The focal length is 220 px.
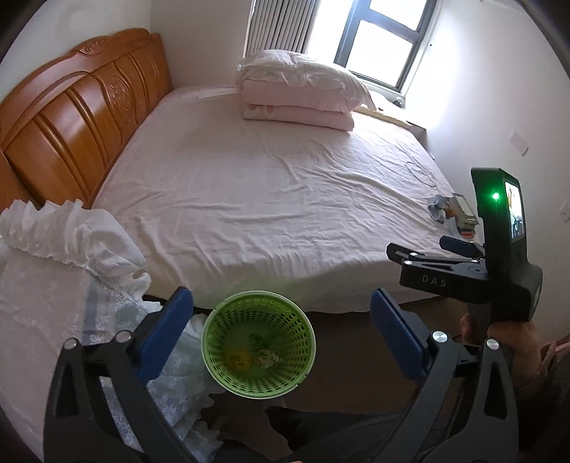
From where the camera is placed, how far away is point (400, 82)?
6.255 feet

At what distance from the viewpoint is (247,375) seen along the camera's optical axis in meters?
0.589

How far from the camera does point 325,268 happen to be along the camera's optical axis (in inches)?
24.42

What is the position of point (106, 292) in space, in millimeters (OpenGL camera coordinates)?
(-245, -86, -229)

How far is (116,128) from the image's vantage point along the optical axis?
698 millimetres

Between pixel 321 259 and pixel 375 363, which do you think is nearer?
pixel 321 259

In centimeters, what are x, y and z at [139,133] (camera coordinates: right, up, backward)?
(-72.5, 50.8, -87.4)

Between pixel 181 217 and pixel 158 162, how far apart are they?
330 mm

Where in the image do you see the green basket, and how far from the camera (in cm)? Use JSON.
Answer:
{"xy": [259, 345], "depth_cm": 65.5}

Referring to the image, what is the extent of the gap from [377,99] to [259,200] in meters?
1.860

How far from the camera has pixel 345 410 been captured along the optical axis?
2.483 ft

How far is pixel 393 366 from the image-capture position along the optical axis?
904 mm

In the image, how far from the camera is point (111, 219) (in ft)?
0.827

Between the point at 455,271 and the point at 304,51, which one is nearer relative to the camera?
the point at 455,271

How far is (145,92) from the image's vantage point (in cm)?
87.9

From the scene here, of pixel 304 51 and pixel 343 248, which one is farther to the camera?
pixel 304 51

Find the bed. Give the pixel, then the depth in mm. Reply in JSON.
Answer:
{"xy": [271, 185], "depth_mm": 798}

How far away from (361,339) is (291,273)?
686 millimetres

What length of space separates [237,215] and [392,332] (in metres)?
0.642
